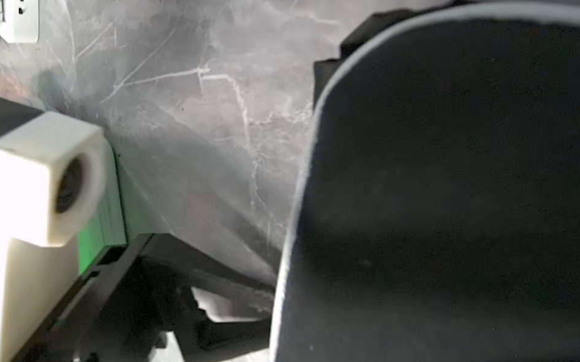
Measured point to point, the surface at (157, 105) and the surface at (19, 48) are 9 inches apart.
Measured from the camera, the closer of the surface at (300, 64) and the surface at (157, 105) is the surface at (300, 64).
The distance from the camera to the surface at (258, 176) is 7 inches.
